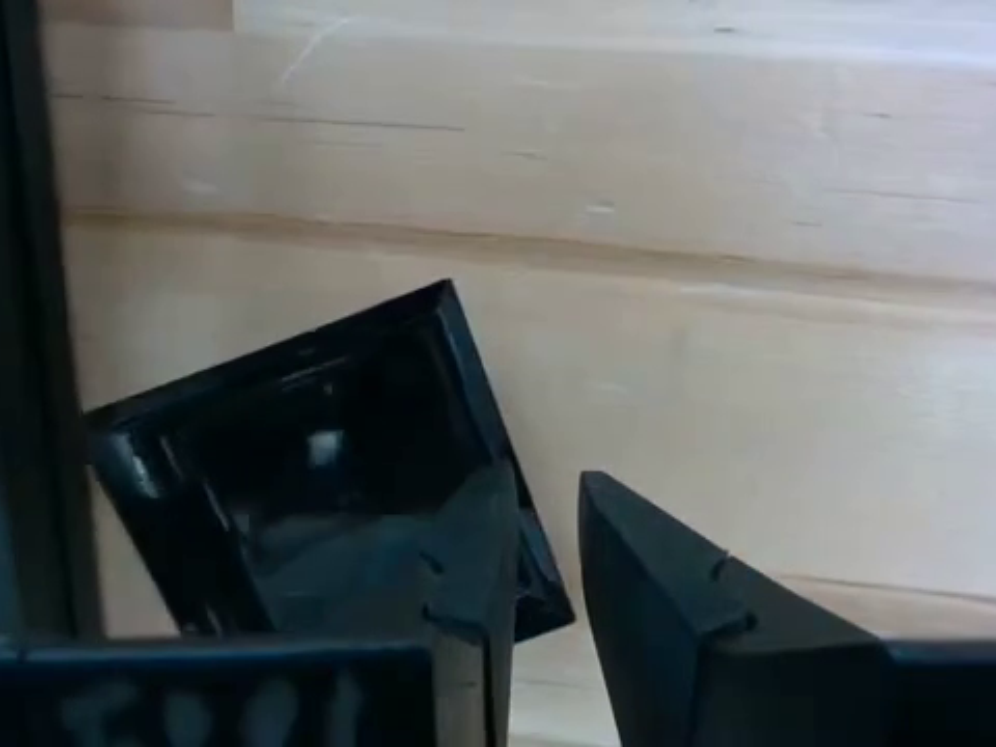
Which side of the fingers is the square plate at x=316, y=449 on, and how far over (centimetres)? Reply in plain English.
For the fingers to line up with the square plate at x=316, y=449, the hand should shift 4.0 centimetres to the left.
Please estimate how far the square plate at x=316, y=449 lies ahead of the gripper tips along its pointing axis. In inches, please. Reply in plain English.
The forward distance from the fingertips along the approach axis to the square plate at x=316, y=449 is 0.4 inches.
